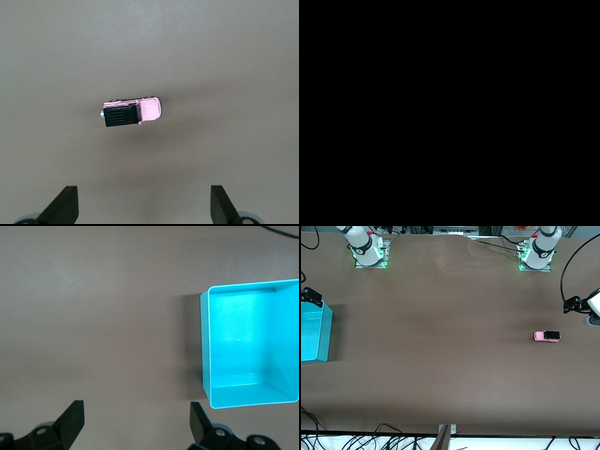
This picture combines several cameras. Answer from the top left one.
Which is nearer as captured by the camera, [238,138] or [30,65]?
[30,65]

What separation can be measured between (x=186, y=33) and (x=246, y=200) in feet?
1.508

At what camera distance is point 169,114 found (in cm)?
53.5

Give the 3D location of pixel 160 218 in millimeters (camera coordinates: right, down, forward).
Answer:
(30, 288, 616)

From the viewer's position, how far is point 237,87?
1.689ft

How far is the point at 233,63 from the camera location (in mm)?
500

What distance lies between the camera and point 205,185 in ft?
1.924

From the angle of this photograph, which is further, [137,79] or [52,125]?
[52,125]

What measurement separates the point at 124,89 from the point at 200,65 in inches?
7.20

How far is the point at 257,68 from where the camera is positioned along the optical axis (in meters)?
0.502

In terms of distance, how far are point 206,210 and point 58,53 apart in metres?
0.543

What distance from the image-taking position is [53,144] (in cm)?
55.9

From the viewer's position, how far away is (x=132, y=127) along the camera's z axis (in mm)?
546

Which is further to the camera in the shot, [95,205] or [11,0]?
[95,205]

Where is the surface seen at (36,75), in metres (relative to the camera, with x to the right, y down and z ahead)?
(-0.254, -0.084, 0.513)

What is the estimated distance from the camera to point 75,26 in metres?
0.483

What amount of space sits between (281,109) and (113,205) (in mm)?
489

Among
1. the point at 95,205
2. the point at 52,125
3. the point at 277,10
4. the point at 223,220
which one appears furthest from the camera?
the point at 95,205

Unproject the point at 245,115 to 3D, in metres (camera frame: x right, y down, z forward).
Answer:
(0.231, 0.009, 0.534)

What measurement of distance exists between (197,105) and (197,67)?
9.0cm

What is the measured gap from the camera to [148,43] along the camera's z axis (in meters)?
0.490

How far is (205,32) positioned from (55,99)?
375 mm

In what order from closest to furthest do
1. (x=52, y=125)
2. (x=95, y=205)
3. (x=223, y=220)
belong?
1. (x=223, y=220)
2. (x=52, y=125)
3. (x=95, y=205)
